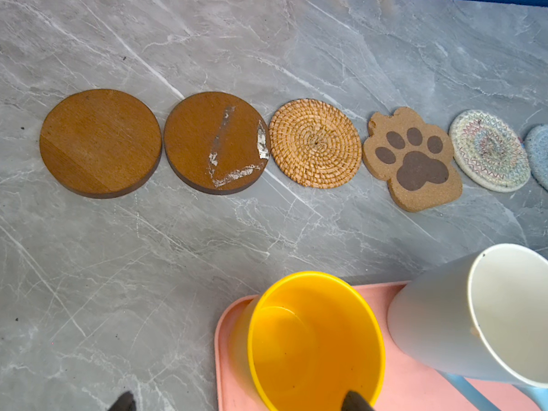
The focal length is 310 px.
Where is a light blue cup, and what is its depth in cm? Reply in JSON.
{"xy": [489, 320], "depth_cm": 24.7}
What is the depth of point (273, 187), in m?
0.316
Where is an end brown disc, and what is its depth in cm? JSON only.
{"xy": [101, 129], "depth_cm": 29.5}
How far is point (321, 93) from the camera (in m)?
0.367
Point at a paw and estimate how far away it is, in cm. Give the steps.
Location: (407, 147)
Opposite edges: (397, 110), (422, 209)
Apparent size = √((422 - 397)² + (209 - 110)²) = 102 px
Actual size ≈ 11.9 cm
Distance from the camera = focal length × actual size / apparent size = 310 × 11.9 / 102 = 36.2 cm
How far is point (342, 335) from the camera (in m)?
0.215
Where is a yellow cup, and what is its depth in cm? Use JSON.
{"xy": [307, 347], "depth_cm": 25.8}
